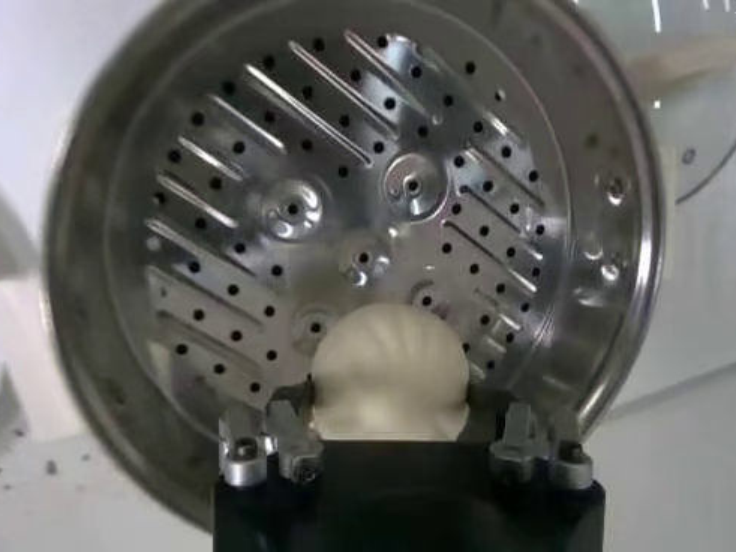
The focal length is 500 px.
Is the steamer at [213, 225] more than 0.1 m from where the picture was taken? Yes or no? yes
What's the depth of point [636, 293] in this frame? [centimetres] 27.4
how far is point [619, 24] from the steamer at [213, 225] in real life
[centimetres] 42.1
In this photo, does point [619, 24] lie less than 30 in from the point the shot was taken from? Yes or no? yes
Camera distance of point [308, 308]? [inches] 11.8
